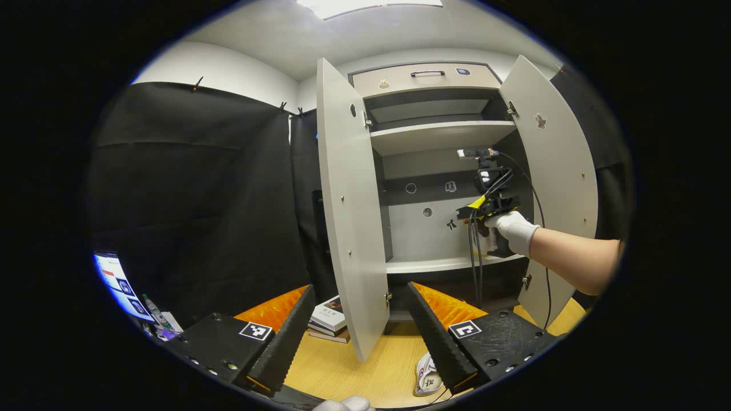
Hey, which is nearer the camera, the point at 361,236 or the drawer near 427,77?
The point at 361,236.
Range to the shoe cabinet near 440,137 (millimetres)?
512 mm.
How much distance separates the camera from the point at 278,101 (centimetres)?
164.1 cm.
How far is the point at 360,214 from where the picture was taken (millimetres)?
351 mm.
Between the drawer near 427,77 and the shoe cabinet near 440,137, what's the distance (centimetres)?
25.1 cm.
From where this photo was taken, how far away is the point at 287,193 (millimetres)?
1019 mm.
